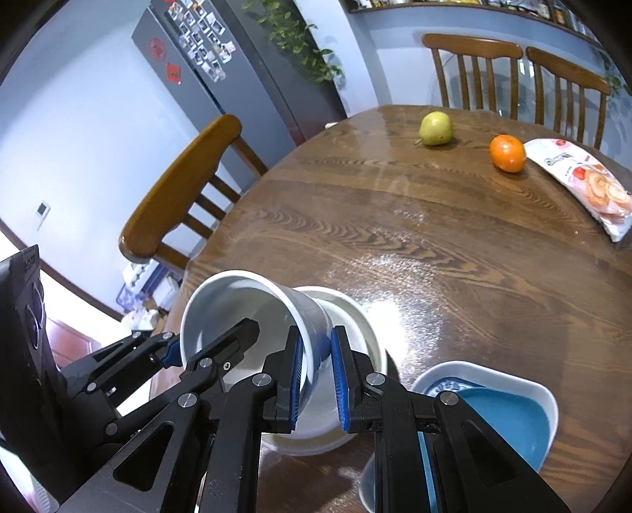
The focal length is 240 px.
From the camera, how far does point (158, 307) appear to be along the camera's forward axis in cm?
132.0

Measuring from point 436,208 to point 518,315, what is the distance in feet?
0.545

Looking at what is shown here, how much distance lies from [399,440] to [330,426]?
0.115m

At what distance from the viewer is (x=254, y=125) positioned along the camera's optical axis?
3.642ft

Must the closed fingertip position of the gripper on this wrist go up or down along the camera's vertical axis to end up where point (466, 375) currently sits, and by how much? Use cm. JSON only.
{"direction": "down", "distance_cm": 5.0}

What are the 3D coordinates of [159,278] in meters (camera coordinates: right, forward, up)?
(-1.022, 1.390, -0.053)

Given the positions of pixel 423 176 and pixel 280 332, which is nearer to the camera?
pixel 280 332

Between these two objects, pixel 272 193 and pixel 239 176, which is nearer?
pixel 272 193

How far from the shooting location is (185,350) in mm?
121

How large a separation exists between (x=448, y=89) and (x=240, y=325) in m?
1.350

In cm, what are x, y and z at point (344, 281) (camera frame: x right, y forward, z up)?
(3.5, 27.3, -1.3)

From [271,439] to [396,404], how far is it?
139 mm

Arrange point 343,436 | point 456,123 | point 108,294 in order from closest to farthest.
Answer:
point 343,436 < point 456,123 < point 108,294

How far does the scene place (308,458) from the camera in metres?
0.179

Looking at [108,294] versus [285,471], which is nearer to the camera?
[285,471]

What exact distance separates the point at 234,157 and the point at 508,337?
172.7 cm

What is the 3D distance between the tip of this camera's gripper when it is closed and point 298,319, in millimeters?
37

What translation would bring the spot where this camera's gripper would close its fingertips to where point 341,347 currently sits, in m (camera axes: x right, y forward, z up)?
(0.011, -0.031, 0.004)

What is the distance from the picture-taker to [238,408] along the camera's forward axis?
0.063 meters

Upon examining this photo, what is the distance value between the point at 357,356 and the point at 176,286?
157.7cm

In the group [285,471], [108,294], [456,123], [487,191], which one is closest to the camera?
[285,471]

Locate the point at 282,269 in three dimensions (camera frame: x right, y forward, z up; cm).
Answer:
(-4.1, 31.8, 0.1)

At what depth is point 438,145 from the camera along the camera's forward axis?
338 mm

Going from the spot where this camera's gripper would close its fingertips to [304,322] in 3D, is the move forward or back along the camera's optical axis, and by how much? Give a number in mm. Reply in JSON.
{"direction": "back", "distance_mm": 33}

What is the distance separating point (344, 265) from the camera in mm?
284

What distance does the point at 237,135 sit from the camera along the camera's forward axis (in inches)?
21.18

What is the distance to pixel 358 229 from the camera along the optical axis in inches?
11.99
